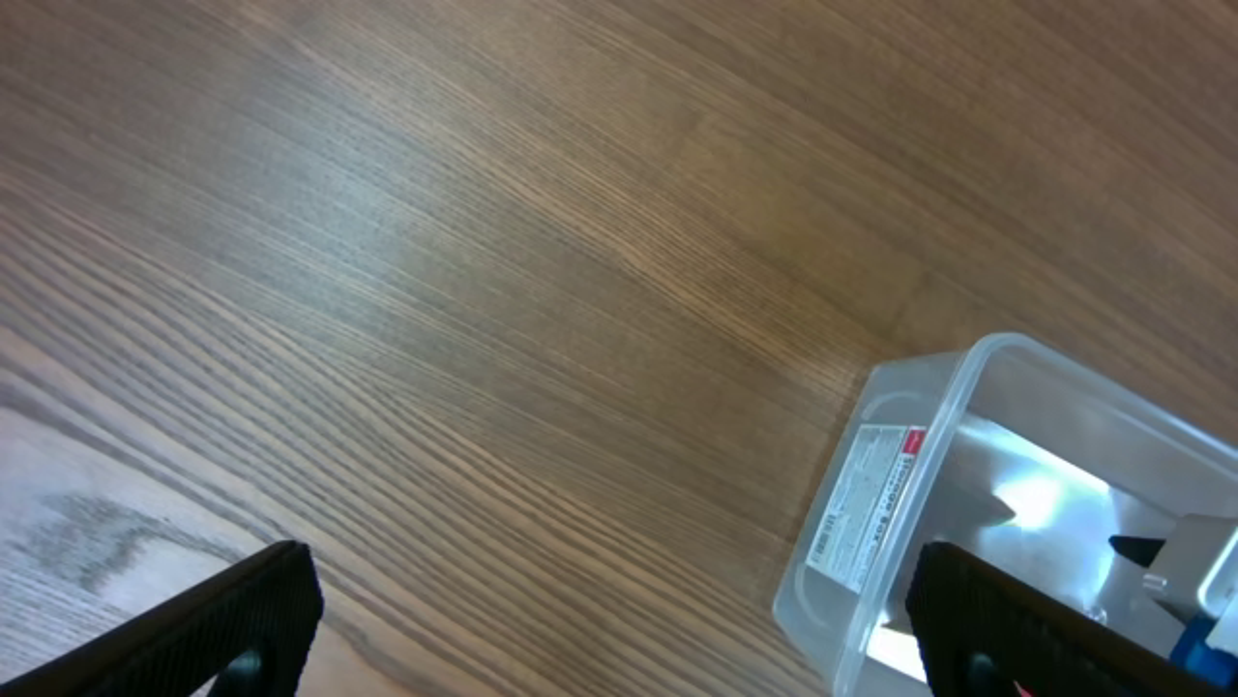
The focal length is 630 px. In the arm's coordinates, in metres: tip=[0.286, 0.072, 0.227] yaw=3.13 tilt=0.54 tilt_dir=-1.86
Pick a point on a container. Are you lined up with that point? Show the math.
Container: at (1008, 455)
Spot straight below the gripper: (543, 440)
Error right in the image: about 0.280 m
Error up in the image: about -0.012 m
Image right, in the arm's axes = (cos(yaw), sin(yaw)) = (cos(3.13), sin(3.13)) = (-1.000, 0.012)
Image up, in the arm's axes = (-sin(yaw), cos(yaw)) = (-0.012, -1.000)
Move = error right * image right + error up * image up = 0.280 * (-1.000, 0.012) + (-0.012) * (-0.012, -1.000) = (-0.280, 0.015) m
Target = tip + move = (0.286, 0.072) + (-0.280, 0.015) = (0.006, 0.087) m
Distance to move = sqrt((-0.280)^2 + 0.015^2) = 0.280 m
Lined up (within 0.02 m)? 0.280 >= 0.02, so no
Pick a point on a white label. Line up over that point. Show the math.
White label: at (871, 484)
Spot straight below the gripper: (543, 440)
Error right in the image: about 0.154 m
Error up in the image: about -0.017 m
Image right, in the arm's axes = (cos(yaw), sin(yaw)) = (cos(3.13), sin(3.13)) = (-1.000, 0.012)
Image up, in the arm's axes = (-sin(yaw), cos(yaw)) = (-0.012, -1.000)
Move = error right * image right + error up * image up = 0.154 * (-1.000, 0.012) + (-0.017) * (-0.012, -1.000) = (-0.154, 0.019) m
Target = tip + move = (0.286, 0.072) + (-0.154, 0.019) = (0.132, 0.091) m
Distance to move = sqrt((-0.154)^2 + 0.019^2) = 0.155 m
Lined up already (within 0.02 m)? 0.155 >= 0.02, so no
